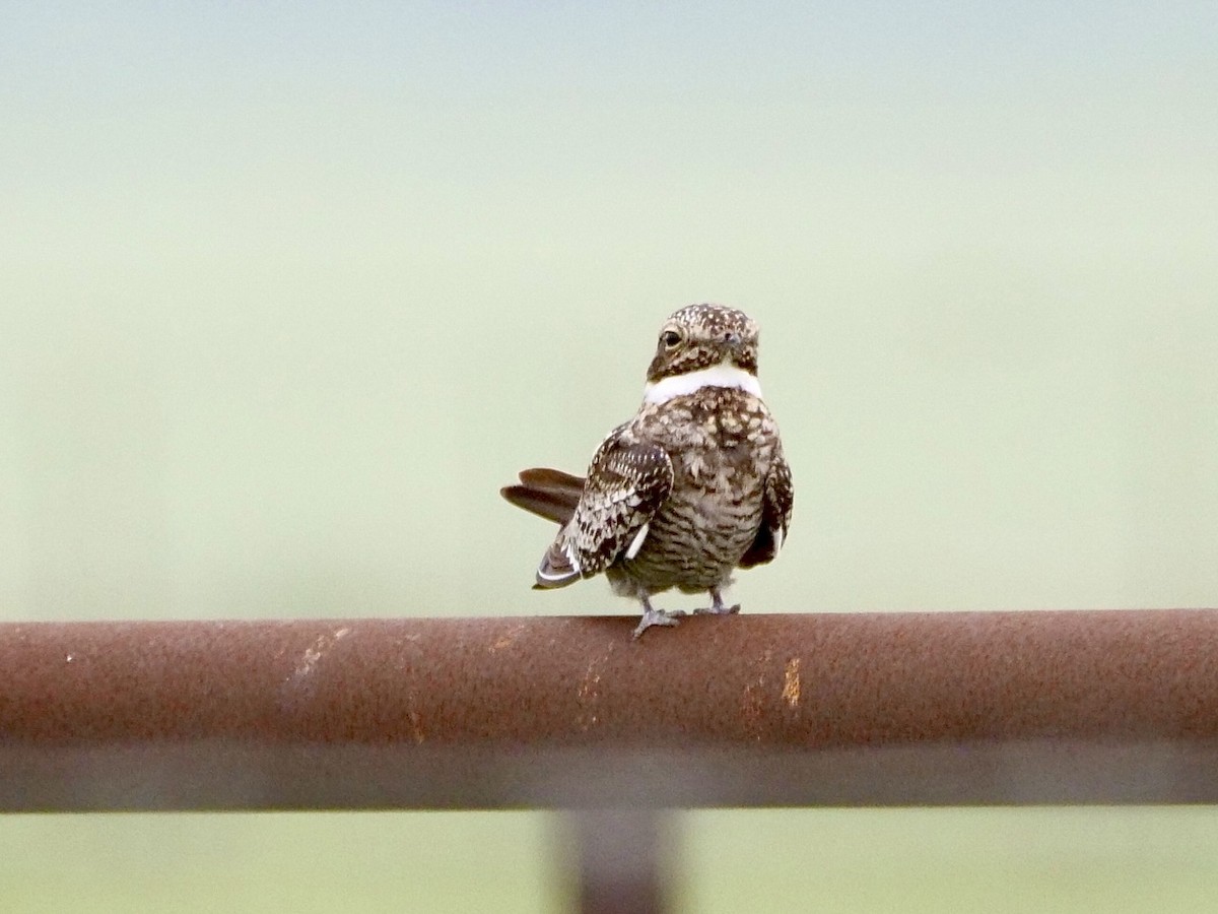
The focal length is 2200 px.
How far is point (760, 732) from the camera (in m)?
0.74
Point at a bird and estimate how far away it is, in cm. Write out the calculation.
Pixel: (674, 476)
Edges: (610, 586), (756, 325)
Size in the image = sqrt((756 - 610)^2 + (586 - 325)^2) = 299 px
Physical size: about 14.0 cm
Distance = focal length * physical size / size in the image = 2200 * 14.0 / 299 = 103.0 cm
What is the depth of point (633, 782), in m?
0.72
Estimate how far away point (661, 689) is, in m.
0.75
